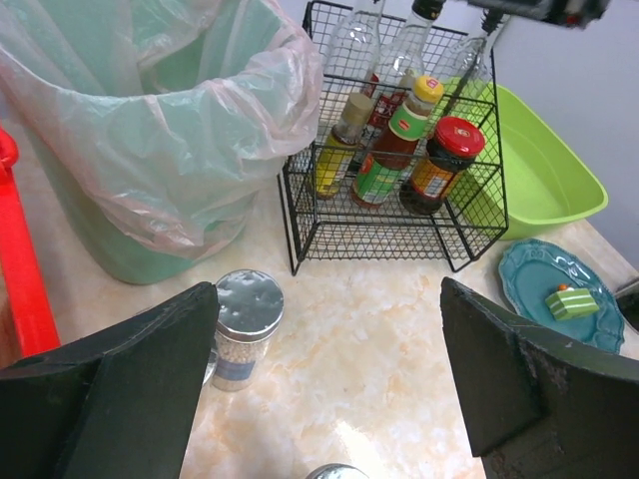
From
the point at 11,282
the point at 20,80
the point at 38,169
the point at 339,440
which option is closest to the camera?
the point at 11,282

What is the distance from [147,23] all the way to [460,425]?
546 mm

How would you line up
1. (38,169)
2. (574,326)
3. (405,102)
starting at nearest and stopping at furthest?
1. (405,102)
2. (38,169)
3. (574,326)

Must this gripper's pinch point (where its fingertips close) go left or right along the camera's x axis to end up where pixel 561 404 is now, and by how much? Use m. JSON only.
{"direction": "right", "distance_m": 0.042}

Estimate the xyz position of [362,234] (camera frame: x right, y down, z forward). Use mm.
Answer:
(56, -9, 567)

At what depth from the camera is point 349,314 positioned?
19.21 inches

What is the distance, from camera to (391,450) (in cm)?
40.7

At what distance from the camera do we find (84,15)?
1.115ft

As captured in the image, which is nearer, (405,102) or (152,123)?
(152,123)

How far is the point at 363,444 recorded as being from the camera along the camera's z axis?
40.3 centimetres

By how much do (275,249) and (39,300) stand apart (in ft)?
1.122

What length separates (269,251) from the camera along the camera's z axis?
509 millimetres

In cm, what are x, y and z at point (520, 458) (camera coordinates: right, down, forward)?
(4.4, 4.9, 8.6)

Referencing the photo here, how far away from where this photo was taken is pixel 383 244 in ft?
1.858

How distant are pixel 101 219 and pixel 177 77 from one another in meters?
0.188

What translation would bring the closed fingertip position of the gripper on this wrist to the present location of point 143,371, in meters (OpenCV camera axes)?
(-0.044, 0.012, -0.058)

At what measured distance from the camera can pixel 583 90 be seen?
0.762 metres

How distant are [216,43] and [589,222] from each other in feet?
2.637

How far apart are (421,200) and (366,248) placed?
0.103 m

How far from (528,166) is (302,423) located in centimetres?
67.6

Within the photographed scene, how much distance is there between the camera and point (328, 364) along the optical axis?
44.3 cm

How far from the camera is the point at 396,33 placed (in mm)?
484

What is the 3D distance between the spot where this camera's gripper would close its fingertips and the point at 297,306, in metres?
0.333

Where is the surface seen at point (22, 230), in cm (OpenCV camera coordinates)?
(-15.3, -0.5, 19.5)

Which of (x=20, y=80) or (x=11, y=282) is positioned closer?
(x=11, y=282)

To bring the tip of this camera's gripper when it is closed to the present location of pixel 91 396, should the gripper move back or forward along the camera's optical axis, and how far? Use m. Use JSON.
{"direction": "back", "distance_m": 0.078}

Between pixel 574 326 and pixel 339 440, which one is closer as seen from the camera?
pixel 339 440
